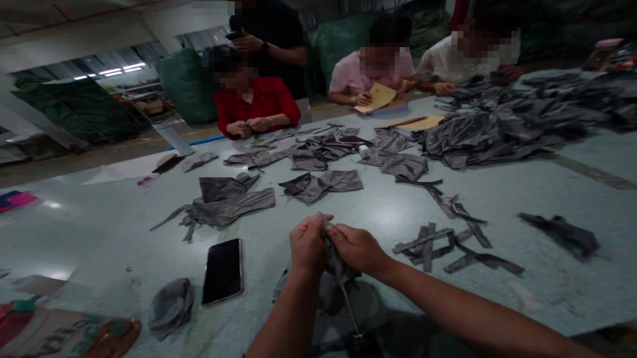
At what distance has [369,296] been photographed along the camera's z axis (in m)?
0.353

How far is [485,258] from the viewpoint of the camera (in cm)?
35.9

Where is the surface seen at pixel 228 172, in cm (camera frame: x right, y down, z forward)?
(-35.6, -3.5, 82.2)

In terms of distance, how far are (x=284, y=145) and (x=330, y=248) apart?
78.4cm

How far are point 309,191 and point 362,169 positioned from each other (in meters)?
0.204

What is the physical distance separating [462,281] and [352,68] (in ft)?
4.364

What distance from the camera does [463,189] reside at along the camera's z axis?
20.07 inches

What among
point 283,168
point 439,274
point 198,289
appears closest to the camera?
point 439,274

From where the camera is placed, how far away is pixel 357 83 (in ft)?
3.919

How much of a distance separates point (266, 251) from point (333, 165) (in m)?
0.418

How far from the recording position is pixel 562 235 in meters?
0.354

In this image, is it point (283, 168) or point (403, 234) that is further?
point (283, 168)

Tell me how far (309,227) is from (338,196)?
0.282 meters

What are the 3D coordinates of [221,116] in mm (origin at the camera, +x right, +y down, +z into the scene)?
(-557, -477, 1185)

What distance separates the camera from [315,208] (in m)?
0.572

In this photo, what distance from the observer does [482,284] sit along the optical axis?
1.078 feet

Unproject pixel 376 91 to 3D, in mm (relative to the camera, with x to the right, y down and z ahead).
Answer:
(306, -615, 1061)

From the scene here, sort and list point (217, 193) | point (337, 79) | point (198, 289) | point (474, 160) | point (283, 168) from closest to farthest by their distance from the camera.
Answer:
point (198, 289), point (474, 160), point (217, 193), point (283, 168), point (337, 79)

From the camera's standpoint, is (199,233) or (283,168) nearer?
(199,233)

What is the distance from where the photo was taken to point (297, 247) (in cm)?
30.0

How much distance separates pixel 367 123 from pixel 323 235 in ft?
2.900

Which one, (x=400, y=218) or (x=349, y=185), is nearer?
(x=400, y=218)

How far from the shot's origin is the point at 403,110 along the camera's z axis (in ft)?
3.540
